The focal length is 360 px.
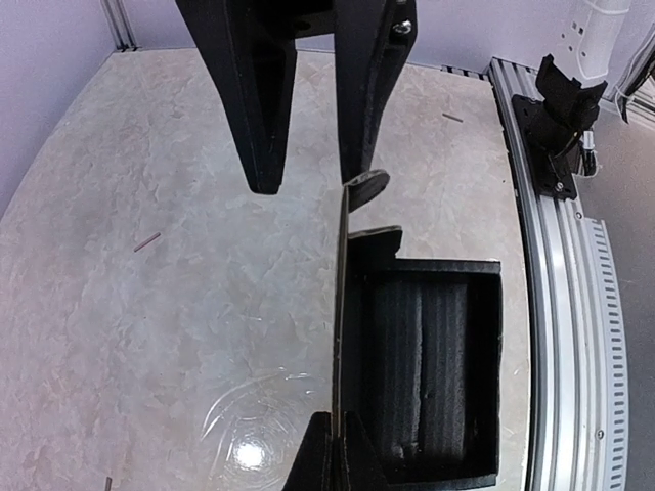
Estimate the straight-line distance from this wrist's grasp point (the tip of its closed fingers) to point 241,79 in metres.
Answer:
0.103

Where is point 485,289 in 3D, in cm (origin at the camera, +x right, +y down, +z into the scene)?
(9.3, 2.6, 19.9)

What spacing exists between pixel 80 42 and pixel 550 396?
0.871 meters

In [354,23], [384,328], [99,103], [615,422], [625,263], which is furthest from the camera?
[99,103]

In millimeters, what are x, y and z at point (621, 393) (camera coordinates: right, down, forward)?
(339, 170, 297)

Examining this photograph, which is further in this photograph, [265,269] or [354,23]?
[265,269]

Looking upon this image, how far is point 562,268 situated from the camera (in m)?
0.370

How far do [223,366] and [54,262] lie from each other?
25.4 centimetres

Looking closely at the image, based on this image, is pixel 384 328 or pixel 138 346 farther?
pixel 138 346

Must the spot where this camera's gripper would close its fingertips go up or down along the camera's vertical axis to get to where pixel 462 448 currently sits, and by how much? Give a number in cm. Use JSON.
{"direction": "down", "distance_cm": 6.9}

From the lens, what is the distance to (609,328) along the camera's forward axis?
333 millimetres

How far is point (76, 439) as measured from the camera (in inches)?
10.43

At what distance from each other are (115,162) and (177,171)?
103 millimetres

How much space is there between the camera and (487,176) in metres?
0.429

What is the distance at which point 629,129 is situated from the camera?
0.507 metres

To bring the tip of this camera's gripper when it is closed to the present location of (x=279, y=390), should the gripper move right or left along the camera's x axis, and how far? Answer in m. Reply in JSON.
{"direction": "left", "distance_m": 0.045}

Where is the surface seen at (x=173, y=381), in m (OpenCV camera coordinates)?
(-0.146, 0.127, 0.303)

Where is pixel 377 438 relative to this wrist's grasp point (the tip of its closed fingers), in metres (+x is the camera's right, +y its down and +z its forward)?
(0.027, 0.060, 0.093)

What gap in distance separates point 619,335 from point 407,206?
31.2cm

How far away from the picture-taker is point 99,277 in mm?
346

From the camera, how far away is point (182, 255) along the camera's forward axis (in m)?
0.362

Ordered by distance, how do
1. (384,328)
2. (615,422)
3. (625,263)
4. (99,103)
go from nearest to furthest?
(384,328), (615,422), (625,263), (99,103)

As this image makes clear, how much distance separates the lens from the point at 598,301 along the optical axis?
0.350 metres

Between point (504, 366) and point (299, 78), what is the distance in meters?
0.467

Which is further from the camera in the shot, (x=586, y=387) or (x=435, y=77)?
(x=435, y=77)

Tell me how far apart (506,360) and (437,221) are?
0.169m

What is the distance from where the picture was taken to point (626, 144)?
0.485 metres
